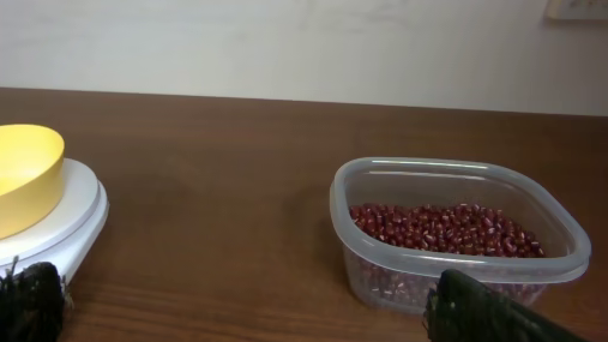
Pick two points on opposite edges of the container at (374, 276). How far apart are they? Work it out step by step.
Actual span: about 15.8 cm
Opposite edges: (337, 236), (588, 236)
Span in the image = 588 - 337 = 251 px
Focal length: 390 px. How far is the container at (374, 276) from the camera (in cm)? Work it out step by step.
Distance from the camera = focal length * actual span / span in the image = 390 * 15.8 / 251 = 24.5 cm
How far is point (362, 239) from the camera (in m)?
0.248
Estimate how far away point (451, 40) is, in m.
0.557
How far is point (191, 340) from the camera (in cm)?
26.6
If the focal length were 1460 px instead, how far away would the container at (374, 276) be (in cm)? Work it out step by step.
Distance from the camera = focal length * actual span / span in the image = 1460 * 15.8 / 251 = 91.9 cm
